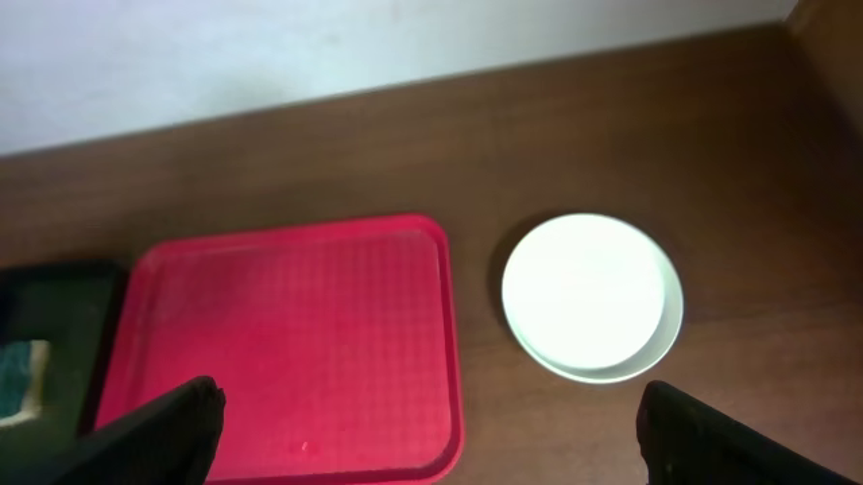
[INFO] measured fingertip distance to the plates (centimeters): 44
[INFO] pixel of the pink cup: Pink cup not found
